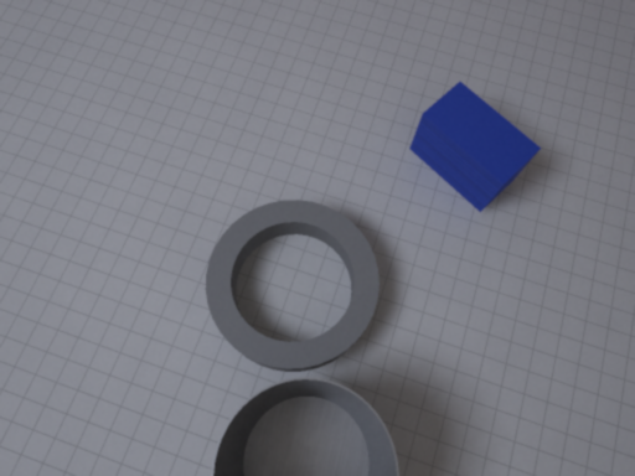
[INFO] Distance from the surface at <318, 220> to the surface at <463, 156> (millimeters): 101mm
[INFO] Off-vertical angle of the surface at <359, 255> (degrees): 90°
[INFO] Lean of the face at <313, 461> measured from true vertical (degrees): 90°
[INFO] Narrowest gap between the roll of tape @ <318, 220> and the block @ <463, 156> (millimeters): 78mm
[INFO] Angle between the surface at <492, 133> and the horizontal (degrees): 0°
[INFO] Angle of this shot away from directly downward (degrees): 19°
